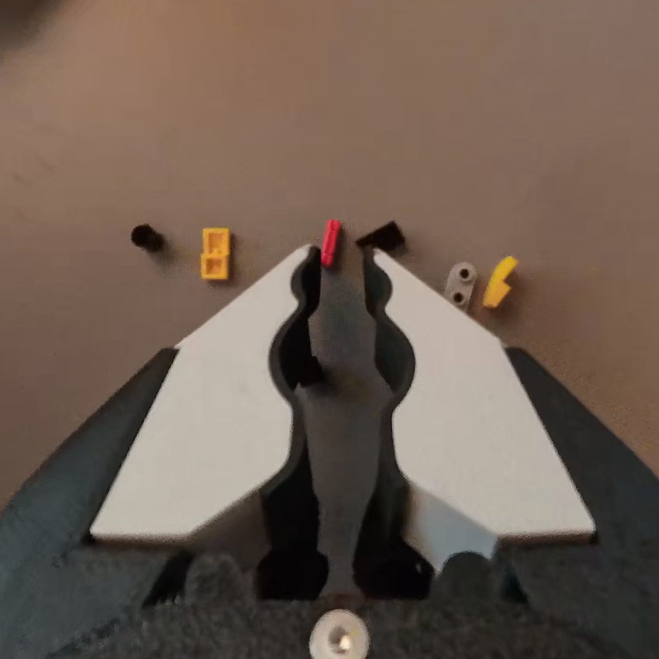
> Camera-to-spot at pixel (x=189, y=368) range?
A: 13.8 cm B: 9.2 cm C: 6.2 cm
B: 9.2 cm
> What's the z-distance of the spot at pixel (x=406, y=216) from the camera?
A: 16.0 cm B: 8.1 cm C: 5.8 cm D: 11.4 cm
A: 16.0 cm
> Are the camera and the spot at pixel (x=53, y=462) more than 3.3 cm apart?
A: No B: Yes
B: Yes
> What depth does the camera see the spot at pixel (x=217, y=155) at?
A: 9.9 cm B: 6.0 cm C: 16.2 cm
C: 16.2 cm
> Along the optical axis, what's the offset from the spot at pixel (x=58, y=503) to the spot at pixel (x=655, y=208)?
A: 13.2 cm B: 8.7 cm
B: 8.7 cm
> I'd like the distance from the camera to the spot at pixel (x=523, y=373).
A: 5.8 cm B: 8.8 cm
B: 8.8 cm
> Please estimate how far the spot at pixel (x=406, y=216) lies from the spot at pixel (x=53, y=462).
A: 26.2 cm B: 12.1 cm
B: 12.1 cm
